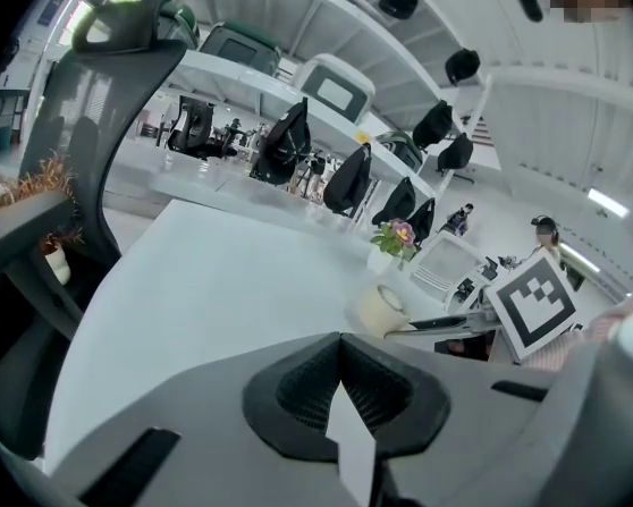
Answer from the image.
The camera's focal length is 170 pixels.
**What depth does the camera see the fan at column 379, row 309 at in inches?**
7.4 inches, roughly.

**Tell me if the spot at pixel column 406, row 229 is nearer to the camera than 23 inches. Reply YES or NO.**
YES

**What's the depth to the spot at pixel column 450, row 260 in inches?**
Around 36.1 inches.

